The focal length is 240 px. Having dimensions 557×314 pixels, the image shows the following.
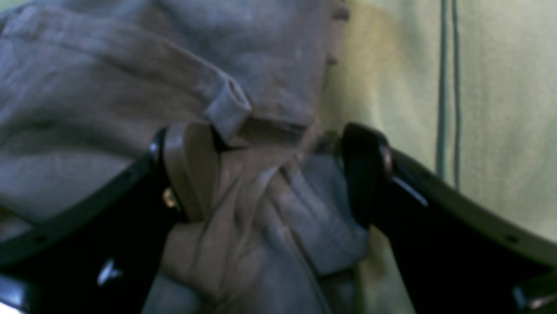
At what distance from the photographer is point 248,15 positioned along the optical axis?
9.9 cm

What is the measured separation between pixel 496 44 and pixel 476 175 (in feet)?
0.225

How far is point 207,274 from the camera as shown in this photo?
8.8 cm

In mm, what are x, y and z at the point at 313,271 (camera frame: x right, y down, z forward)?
(13, 43, 90)

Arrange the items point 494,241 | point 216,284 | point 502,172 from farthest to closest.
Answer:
1. point 502,172
2. point 216,284
3. point 494,241

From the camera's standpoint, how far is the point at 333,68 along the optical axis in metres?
0.126

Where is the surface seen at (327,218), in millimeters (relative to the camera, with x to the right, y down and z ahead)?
(19, 24, 92)

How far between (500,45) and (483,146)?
0.054 m

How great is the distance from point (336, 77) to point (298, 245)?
0.086m

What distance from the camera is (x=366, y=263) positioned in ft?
0.304

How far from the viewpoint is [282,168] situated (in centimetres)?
9.9

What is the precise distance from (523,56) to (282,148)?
0.433 ft

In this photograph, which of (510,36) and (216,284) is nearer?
(216,284)

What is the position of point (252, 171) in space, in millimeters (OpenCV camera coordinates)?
(-11, 6, 99)

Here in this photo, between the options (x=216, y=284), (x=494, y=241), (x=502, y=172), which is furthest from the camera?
(x=502, y=172)

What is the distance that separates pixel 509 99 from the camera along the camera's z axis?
11.6 cm

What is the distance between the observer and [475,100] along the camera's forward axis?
0.117 m

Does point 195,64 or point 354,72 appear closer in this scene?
point 195,64

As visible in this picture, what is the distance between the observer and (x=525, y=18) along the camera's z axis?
4.74 inches

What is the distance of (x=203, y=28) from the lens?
10.2 cm

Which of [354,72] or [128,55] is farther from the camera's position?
[354,72]

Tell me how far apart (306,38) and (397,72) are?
2.17 inches

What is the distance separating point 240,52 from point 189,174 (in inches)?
2.26
